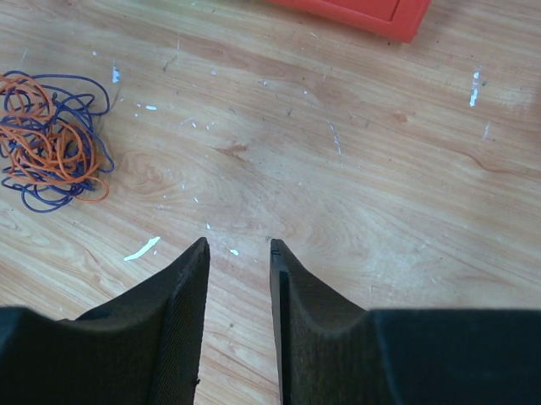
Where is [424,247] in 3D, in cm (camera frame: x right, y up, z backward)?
(9.6, -2.8, -23.0)

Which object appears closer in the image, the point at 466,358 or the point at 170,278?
the point at 466,358

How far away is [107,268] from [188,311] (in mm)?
206

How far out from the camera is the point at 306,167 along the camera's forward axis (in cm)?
24.6

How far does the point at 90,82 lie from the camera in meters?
0.281

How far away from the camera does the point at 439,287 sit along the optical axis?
0.227 m

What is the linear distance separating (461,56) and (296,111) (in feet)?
0.352

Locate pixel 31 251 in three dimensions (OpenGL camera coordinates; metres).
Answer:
(-0.195, -0.040, -0.286)

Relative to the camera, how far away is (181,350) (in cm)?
8.5

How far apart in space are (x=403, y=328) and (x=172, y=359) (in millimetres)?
58

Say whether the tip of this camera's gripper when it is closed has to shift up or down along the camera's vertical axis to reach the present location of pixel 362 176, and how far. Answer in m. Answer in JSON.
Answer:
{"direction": "up", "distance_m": 0.035}

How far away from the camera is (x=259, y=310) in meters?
0.248

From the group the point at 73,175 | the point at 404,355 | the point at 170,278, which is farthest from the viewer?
the point at 73,175

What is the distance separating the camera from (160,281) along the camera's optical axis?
9.6 cm

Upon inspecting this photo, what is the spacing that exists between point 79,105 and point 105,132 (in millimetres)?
34

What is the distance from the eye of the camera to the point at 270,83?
0.253 meters

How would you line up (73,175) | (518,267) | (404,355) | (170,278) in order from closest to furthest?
(404,355), (170,278), (518,267), (73,175)

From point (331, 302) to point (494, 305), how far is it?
0.611ft

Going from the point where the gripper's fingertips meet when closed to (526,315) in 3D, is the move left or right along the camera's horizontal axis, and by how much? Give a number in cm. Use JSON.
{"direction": "right", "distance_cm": 3.6}

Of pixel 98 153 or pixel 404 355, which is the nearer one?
pixel 404 355

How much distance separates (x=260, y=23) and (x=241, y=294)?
191 millimetres

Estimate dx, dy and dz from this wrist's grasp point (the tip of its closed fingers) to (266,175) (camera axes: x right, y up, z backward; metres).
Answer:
(0.009, 0.038, -0.102)

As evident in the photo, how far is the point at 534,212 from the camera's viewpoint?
0.719 feet

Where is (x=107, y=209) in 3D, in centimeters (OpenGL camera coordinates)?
(-12.5, -0.5, -27.4)

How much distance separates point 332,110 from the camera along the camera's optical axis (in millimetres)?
244

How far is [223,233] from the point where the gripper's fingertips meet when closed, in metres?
0.108

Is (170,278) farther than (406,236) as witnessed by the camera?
No
